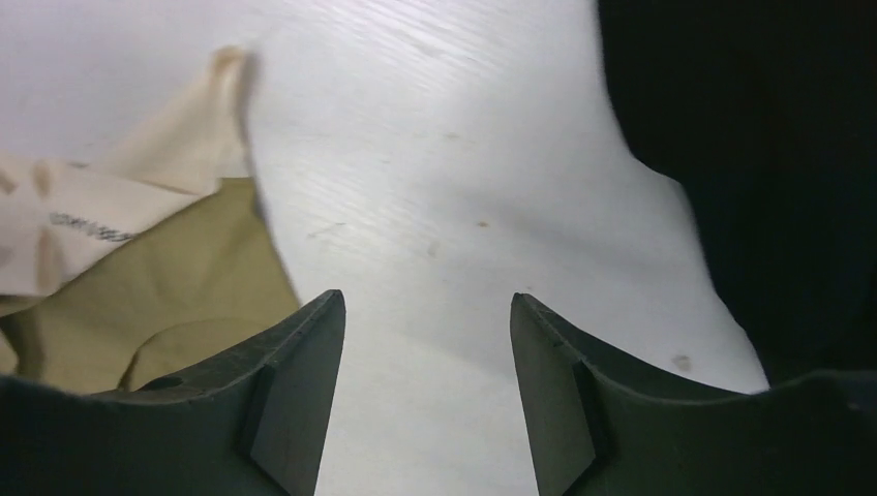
Q1. At what distance from the camera does the fabric at (x=187, y=291) appear in cm?
A1. In this image, the depth of the fabric at (x=187, y=291) is roughly 25.9cm.

Q2. How far forward is the black garment at (x=741, y=76), measured from the fingertips along where the gripper points in cm?
A2. The approach depth from the fingertips to the black garment at (x=741, y=76) is about 8.7cm.

Q3. Measure the sideways offset of the fabric at (x=187, y=291) from the jaws. [cm]
A3. Centering the tool tip on the fabric at (x=187, y=291) calls for a sideways translation of 14.0cm to the left.

